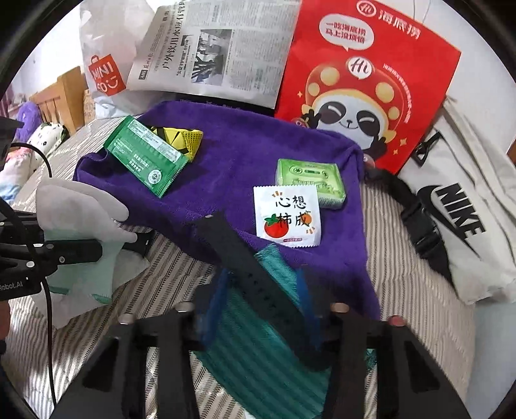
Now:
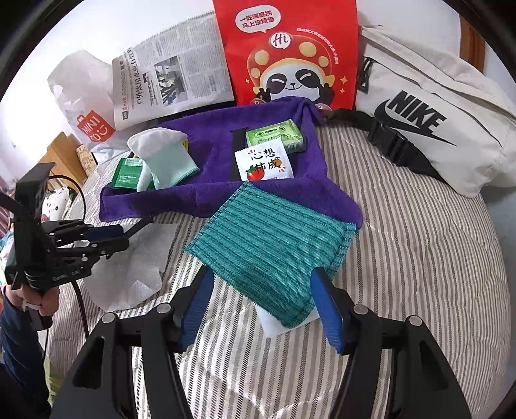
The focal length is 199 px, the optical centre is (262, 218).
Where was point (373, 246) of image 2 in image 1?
hidden
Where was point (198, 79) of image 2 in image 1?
[244, 66]
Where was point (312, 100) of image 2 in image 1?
[362, 148]
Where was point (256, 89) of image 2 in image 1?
[305, 108]
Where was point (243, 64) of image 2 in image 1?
[304, 73]
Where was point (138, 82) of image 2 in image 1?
[174, 42]
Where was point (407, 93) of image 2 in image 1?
[461, 189]
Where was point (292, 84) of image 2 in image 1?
[349, 122]
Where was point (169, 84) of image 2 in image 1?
[207, 59]
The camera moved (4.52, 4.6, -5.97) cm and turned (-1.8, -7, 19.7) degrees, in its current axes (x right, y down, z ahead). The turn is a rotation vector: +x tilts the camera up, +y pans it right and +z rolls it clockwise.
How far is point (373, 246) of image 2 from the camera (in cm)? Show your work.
Same point in image 1: hidden, so can't triangulate
Depth: about 18.2 cm
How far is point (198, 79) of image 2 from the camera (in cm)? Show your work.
Same point in image 1: (244, 66)
Lens distortion: too large to triangulate
Depth: about 29.6 cm
